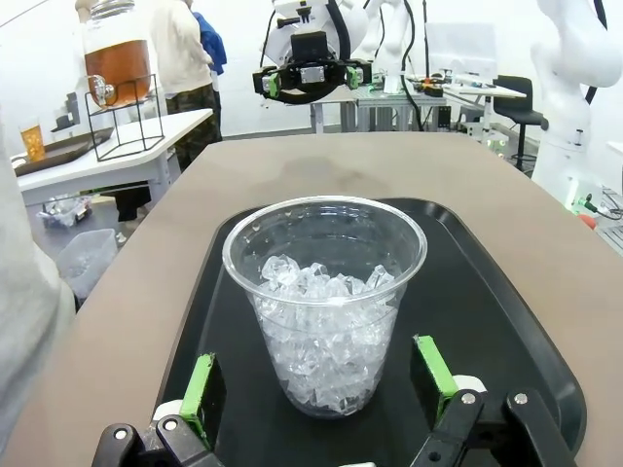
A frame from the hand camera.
how far away is the cup near (326, 303) from the camera in this shot

13.1 cm

How far away does the spot at pixel (139, 147) sit from the point where this was shot?

73.9 cm

How far into the scene is the spot at pixel (60, 117), counting from the camera?

265.2 cm

Could you figure out which of the spot at pixel (547, 335) and the spot at pixel (381, 242) is farther away?

The spot at pixel (547, 335)

Report the depth value at the spot at pixel (506, 111).

249.8 cm

